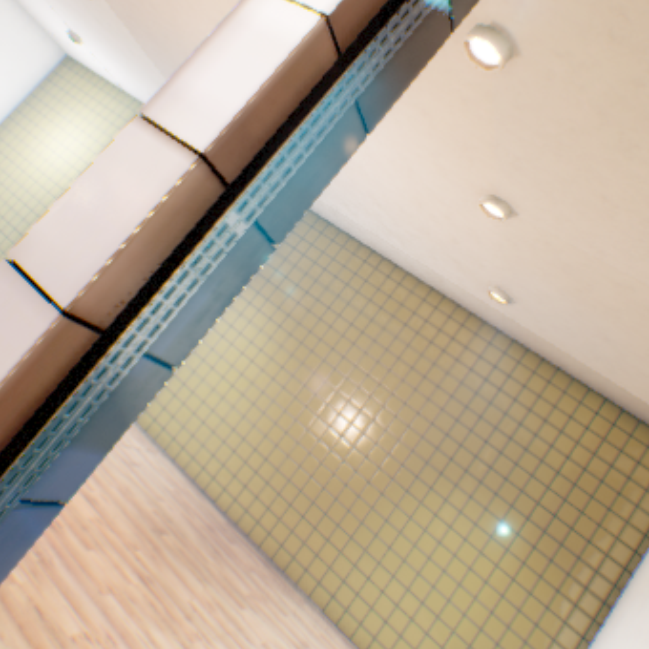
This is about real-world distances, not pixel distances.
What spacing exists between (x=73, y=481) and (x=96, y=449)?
13cm

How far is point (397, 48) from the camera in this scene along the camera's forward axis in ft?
6.95

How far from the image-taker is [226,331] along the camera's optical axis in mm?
9957

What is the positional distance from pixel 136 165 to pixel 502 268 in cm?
540

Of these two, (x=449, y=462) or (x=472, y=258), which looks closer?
(x=472, y=258)

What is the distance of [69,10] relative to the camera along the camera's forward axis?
9538mm

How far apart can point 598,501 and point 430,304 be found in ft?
11.0

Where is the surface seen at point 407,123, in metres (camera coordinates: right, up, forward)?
(0.71, 1.73, 5.01)

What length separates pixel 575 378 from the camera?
8310mm

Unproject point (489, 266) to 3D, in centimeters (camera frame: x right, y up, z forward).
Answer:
(186, 68, 678)

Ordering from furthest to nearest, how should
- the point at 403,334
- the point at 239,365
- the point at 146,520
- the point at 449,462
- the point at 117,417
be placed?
1. the point at 239,365
2. the point at 403,334
3. the point at 449,462
4. the point at 146,520
5. the point at 117,417

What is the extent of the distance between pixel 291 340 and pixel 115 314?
780 centimetres

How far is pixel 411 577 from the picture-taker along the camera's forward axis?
8211 mm

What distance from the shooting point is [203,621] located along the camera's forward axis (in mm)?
5786

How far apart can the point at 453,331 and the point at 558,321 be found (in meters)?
2.22

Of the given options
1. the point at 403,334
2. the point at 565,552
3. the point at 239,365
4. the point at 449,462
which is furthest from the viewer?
the point at 239,365

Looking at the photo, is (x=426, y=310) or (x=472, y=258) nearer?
(x=472, y=258)

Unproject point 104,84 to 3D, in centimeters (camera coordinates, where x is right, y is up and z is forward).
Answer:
(-465, 510, 1247)

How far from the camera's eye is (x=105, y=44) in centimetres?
993

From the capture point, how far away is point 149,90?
10727 mm

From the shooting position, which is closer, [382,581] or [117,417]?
[117,417]

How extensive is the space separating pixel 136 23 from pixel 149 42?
1.24 feet

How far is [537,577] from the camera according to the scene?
7.82 meters
